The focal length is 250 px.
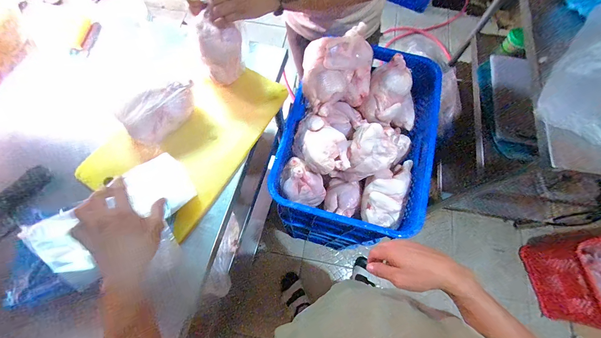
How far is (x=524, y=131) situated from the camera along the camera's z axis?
90.6 cm

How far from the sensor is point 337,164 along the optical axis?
597 mm

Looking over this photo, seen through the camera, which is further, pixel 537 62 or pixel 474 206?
pixel 474 206

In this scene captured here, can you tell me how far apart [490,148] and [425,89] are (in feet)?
1.85

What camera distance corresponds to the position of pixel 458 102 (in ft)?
4.09

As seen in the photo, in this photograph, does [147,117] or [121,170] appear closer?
[147,117]

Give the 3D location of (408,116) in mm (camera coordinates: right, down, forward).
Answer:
(311, -150, 728)

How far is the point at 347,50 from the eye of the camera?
24.62 inches

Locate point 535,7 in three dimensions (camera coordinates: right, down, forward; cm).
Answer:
(83.3, -57.3, 89.8)

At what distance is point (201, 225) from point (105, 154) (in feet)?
1.00

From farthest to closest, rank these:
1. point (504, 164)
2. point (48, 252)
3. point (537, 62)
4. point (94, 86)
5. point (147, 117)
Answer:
point (504, 164) → point (537, 62) → point (94, 86) → point (147, 117) → point (48, 252)

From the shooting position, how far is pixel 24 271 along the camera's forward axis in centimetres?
49.6

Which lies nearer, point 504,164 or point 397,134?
point 397,134

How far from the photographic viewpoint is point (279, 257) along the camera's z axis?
1.37 m

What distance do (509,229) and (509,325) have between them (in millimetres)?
1385

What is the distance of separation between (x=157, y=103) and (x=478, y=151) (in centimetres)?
123.1

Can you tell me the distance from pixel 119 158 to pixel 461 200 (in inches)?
60.23

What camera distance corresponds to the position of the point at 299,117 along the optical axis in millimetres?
698

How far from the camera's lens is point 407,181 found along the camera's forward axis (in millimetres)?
641

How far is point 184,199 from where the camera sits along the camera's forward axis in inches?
21.17

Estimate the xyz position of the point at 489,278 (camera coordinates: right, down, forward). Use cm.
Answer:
(114.3, 65.9, 153.1)

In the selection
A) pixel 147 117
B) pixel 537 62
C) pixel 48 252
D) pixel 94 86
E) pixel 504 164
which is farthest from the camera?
pixel 504 164

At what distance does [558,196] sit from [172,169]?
1.35m
